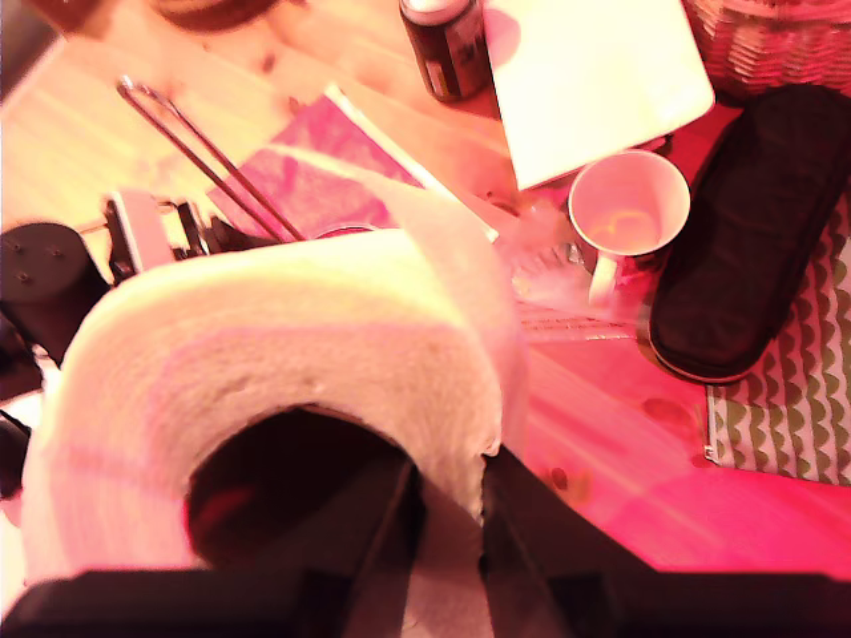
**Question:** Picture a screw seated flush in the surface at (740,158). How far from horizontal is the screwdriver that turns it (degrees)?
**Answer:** 60°.

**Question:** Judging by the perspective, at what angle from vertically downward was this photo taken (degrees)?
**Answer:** 22°.

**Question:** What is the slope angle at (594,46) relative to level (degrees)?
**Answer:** 20°.

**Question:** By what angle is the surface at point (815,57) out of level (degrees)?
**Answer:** 86°.

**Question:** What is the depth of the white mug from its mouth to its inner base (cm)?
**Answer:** 7.2 cm.

